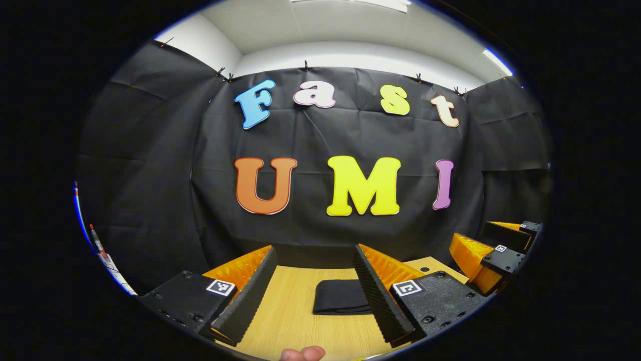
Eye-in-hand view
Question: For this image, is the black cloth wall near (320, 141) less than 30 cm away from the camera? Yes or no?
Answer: no

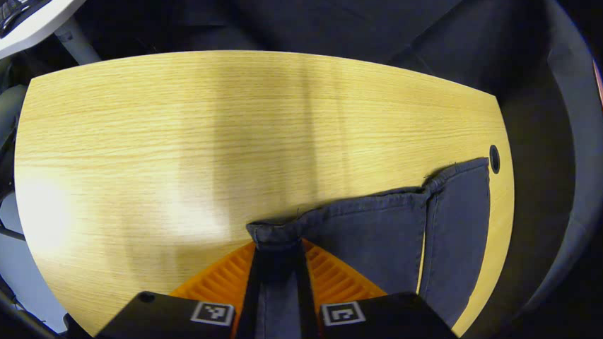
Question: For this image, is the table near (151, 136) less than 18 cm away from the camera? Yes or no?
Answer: yes

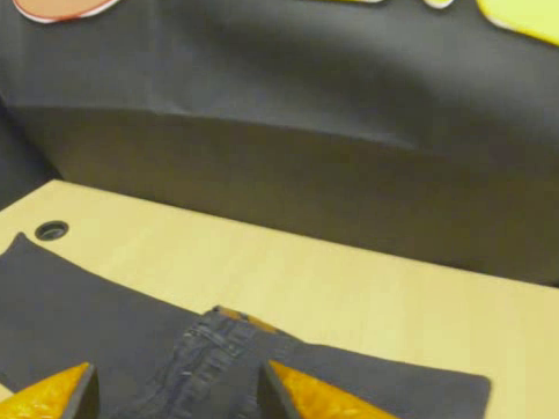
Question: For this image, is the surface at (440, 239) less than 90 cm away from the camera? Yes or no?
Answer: yes

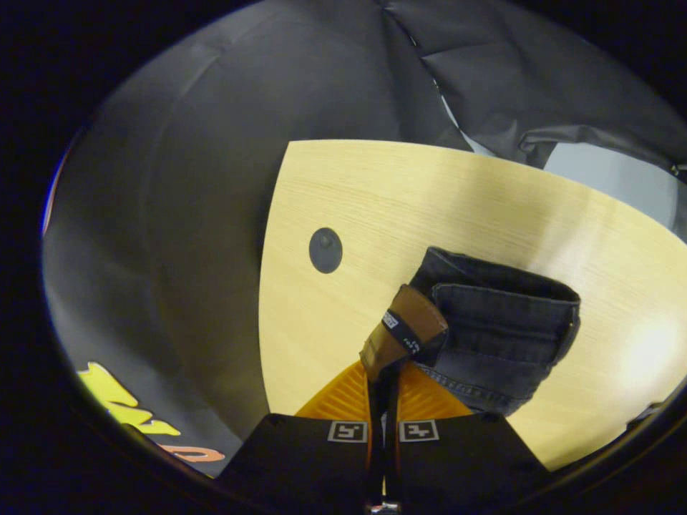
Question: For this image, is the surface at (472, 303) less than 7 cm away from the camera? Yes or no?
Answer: no

